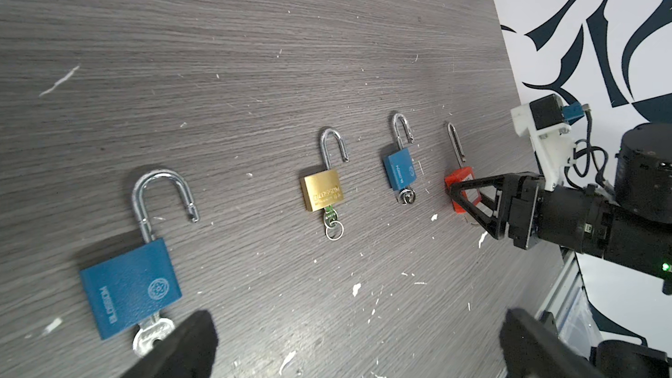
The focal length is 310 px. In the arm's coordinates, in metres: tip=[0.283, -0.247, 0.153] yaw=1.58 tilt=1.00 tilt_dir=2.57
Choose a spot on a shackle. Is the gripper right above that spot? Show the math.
Shackle: at (154, 174)
Spot straight below the gripper: (209, 296)
Offset right in the picture ≈ -0.041 m
Offset up in the picture ≈ 0.066 m
Picture right, in the arm's axes = (cos(yaw), sin(yaw)) = (cos(1.58), sin(1.58)) = (-0.009, 1.000)
Picture up, in the arm's axes = (-sin(yaw), cos(yaw)) = (-1.000, -0.009)
Move = offset right × picture right + offset up × picture up = -0.041 × (-0.009, 1.000) + 0.066 × (-1.000, -0.009) = (-0.066, -0.042) m
Goal = tip + move = (0.283, -0.247) + (-0.066, -0.042) = (0.217, -0.289) m
Distance to move = √((-0.066)² + (-0.042)²) = 0.078 m
Lined up (within 0.02 m)? 0.078 ≥ 0.02, so no
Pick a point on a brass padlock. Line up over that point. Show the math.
Brass padlock: at (322, 190)
Spot straight below the gripper: (209, 296)
Offset right in the picture ≈ 0.077 m
Offset up in the picture ≈ 0.072 m
Picture right, in the arm's axes = (cos(yaw), sin(yaw)) = (cos(1.58), sin(1.58)) = (-0.009, 1.000)
Picture up, in the arm's axes = (-sin(yaw), cos(yaw)) = (-1.000, -0.009)
Move = offset right × picture right + offset up × picture up = 0.077 × (-0.009, 1.000) + 0.072 × (-1.000, -0.009) = (-0.073, 0.076) m
Goal = tip + move = (0.283, -0.247) + (-0.073, 0.076) = (0.210, -0.171) m
Distance to move = √((-0.073)² + 0.076²) = 0.105 m
Lined up to begin with (within 0.02 m)? 0.105 ≥ 0.02, so no
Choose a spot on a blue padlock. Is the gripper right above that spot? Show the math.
Blue padlock: at (398, 163)
Spot straight below the gripper: (209, 296)
Offset right in the picture ≈ 0.167 m
Offset up in the picture ≈ 0.109 m
Picture right, in the arm's axes = (cos(yaw), sin(yaw)) = (cos(1.58), sin(1.58)) = (-0.009, 1.000)
Picture up, in the arm's axes = (-sin(yaw), cos(yaw)) = (-1.000, -0.009)
Move = offset right × picture right + offset up × picture up = 0.167 × (-0.009, 1.000) + 0.109 × (-1.000, -0.009) = (-0.111, 0.166) m
Goal = tip + move = (0.283, -0.247) + (-0.111, 0.166) = (0.172, -0.081) m
Distance to move = √((-0.111)² + 0.166²) = 0.200 m
Lined up (within 0.02 m)? 0.200 ≥ 0.02, so no
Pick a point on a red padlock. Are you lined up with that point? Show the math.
Red padlock: at (462, 174)
Spot straight below the gripper: (209, 296)
Offset right in the picture ≈ 0.289 m
Offset up in the picture ≈ 0.118 m
Picture right, in the arm's axes = (cos(yaw), sin(yaw)) = (cos(1.58), sin(1.58)) = (-0.009, 1.000)
Picture up, in the arm's axes = (-sin(yaw), cos(yaw)) = (-1.000, -0.009)
Move = offset right × picture right + offset up × picture up = 0.289 × (-0.009, 1.000) + 0.118 × (-1.000, -0.009) = (-0.121, 0.288) m
Goal = tip + move = (0.283, -0.247) + (-0.121, 0.288) = (0.162, 0.041) m
Distance to move = √((-0.121)² + 0.288²) = 0.312 m
Lined up (within 0.02 m)? 0.312 ≥ 0.02, so no
